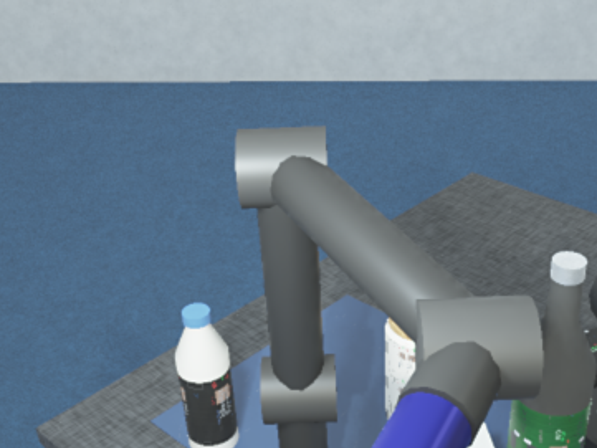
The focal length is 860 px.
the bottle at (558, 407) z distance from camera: 79 cm.
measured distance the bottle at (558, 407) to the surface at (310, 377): 24 cm.
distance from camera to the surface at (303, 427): 84 cm.
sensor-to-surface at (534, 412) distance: 81 cm.
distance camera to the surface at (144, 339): 259 cm.
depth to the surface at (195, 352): 93 cm.
